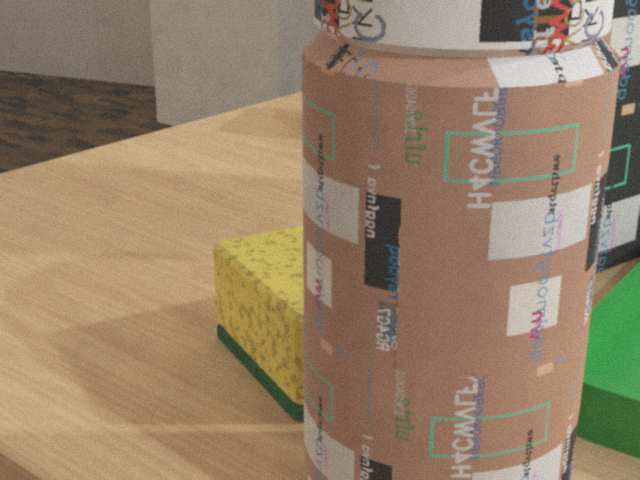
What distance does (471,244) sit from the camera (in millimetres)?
209

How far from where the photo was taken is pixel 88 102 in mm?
3836

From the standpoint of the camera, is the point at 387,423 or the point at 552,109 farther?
the point at 387,423

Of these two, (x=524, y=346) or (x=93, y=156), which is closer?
(x=524, y=346)

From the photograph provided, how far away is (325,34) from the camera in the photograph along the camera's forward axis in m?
0.223

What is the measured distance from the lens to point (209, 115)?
3.367 meters

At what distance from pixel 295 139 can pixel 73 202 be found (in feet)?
0.533

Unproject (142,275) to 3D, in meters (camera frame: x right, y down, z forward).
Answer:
(-0.077, 0.015, 0.425)

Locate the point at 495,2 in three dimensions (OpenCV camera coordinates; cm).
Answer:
(3.5, -4.7, 19.3)

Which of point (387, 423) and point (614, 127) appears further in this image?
point (614, 127)

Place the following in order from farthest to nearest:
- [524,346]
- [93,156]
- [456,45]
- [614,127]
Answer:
[93,156]
[614,127]
[524,346]
[456,45]

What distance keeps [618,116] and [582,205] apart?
20.0 cm

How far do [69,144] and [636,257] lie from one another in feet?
10.007

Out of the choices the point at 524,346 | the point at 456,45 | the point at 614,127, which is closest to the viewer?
the point at 456,45

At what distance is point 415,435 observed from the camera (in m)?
0.229

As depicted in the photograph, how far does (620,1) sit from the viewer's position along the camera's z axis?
0.379 metres

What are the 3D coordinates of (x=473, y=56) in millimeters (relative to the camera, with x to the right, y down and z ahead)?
(31, -37, 198)

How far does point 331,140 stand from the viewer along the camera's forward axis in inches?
8.50

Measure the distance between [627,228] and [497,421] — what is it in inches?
8.98

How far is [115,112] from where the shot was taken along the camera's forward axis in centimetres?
369.6

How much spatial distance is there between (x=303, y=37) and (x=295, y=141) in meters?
2.595

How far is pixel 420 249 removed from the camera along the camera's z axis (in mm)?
211

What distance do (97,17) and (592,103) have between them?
4.095 meters
